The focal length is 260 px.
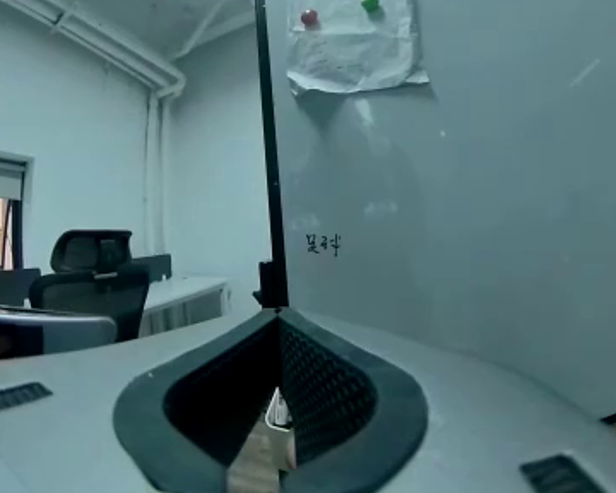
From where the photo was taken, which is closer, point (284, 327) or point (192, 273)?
point (284, 327)

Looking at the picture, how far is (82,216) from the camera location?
66.30 inches

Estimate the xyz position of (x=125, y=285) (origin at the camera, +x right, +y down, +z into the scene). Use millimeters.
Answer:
(-733, 187, 928)

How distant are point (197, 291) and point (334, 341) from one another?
2298 millimetres

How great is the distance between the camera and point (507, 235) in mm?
291

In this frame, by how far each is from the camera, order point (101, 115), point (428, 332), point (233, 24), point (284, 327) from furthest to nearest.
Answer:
1. point (233, 24)
2. point (101, 115)
3. point (428, 332)
4. point (284, 327)

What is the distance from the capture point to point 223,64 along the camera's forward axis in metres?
2.209

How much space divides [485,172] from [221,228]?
236.1 cm

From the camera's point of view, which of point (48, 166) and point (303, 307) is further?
point (48, 166)

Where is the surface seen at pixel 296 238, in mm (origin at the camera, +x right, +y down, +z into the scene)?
(-16, -11, 374)

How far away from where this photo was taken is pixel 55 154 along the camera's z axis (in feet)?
4.570

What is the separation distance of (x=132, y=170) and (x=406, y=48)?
2.623 metres

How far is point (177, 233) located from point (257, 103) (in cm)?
157.5

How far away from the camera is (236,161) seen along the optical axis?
89.84 inches

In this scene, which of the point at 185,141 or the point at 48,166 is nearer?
the point at 48,166

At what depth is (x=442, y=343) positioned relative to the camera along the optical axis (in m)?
0.329

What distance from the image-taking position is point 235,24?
202.4 centimetres

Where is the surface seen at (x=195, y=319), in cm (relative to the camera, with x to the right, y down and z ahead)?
(-115.9, 80.4, 261.9)

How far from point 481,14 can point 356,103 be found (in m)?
0.242

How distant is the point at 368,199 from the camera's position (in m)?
0.337

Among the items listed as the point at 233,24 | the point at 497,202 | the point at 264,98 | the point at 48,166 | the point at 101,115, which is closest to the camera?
the point at 497,202

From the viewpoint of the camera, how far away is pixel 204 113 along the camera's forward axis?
2.308m

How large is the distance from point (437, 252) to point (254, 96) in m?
2.437
